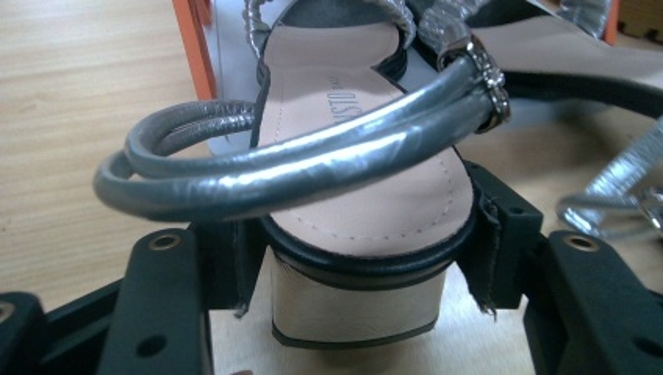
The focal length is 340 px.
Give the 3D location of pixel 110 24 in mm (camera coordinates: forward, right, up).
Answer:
(263, -173, 128)

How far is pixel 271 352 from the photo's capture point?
0.118 metres

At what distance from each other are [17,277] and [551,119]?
265 millimetres

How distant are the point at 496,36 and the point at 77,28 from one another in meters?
0.300

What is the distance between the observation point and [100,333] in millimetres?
62

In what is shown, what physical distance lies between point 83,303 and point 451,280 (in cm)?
11.7

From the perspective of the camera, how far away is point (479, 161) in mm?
170

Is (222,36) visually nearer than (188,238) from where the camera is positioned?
No

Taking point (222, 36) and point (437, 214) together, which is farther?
point (222, 36)

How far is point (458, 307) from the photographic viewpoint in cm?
12.6

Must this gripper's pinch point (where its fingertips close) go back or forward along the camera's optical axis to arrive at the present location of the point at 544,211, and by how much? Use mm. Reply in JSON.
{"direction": "forward", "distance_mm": 43}

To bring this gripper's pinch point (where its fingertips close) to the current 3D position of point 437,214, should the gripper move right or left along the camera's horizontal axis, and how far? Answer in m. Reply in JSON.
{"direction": "right", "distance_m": 0.020}

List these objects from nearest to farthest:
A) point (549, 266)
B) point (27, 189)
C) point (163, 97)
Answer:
point (549, 266) → point (27, 189) → point (163, 97)

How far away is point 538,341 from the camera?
67 millimetres

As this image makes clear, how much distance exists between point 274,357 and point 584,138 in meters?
0.186

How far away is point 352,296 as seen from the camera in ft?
0.255

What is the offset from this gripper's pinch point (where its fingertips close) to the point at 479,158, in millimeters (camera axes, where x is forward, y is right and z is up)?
(63, 70, 10)

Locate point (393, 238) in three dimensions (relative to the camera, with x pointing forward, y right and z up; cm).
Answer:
(7.4, 1.3, -1.1)

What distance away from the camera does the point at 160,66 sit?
22.7cm

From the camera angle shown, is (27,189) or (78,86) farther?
(78,86)

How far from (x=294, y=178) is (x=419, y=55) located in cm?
17.7

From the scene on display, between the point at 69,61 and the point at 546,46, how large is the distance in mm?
299

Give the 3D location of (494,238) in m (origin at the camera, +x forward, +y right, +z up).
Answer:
(0.075, 0.037, -0.011)

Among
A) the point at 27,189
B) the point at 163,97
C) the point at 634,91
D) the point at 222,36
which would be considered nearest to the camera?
the point at 634,91

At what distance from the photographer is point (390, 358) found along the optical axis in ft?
0.381

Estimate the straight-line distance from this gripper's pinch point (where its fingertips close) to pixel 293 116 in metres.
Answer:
0.024

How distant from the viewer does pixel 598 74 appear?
5.73 inches
